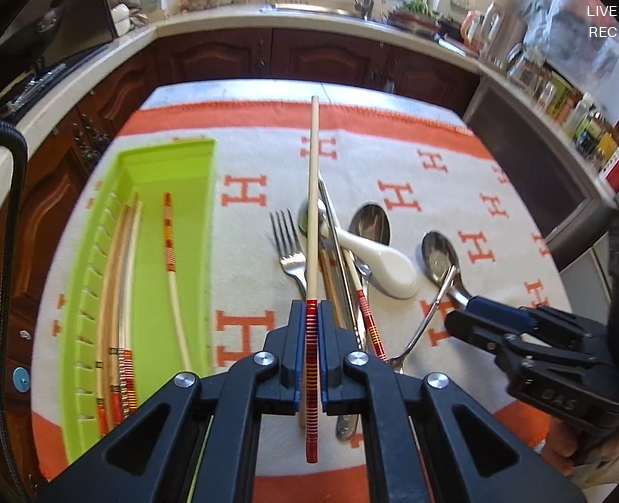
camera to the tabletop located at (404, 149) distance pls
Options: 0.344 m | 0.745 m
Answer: 0.344 m
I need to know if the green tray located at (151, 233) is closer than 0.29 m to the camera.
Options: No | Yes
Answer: Yes
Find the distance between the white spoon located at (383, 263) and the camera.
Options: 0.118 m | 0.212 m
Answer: 0.212 m
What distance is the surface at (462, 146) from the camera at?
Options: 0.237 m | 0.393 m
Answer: 0.393 m
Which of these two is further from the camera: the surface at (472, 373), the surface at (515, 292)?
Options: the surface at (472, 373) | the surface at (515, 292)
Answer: the surface at (515, 292)
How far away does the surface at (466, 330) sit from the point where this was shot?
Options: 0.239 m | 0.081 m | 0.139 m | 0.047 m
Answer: 0.139 m
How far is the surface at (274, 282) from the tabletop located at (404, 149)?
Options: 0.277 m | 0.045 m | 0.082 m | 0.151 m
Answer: 0.277 m
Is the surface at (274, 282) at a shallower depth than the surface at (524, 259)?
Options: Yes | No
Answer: Yes
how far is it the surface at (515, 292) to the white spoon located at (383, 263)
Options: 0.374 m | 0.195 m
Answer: 0.195 m
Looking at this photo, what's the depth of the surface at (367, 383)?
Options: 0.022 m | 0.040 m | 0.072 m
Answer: 0.072 m
